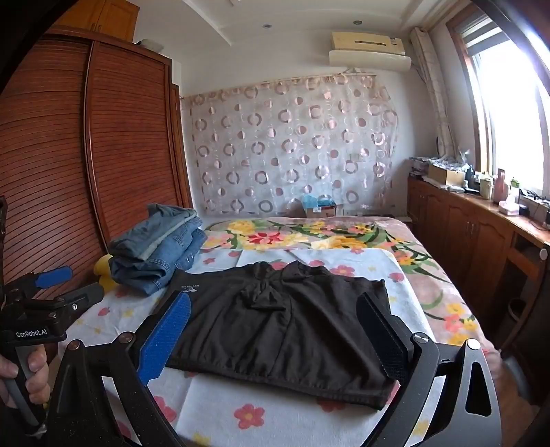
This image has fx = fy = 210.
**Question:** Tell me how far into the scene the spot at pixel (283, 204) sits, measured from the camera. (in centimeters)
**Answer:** Somewhere near 219.8 cm.

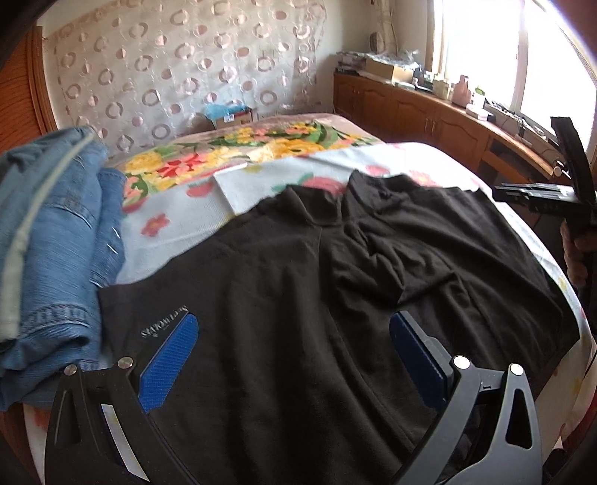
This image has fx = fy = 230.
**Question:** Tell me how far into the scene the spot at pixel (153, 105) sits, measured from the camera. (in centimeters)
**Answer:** Somewhere near 123.6 cm.

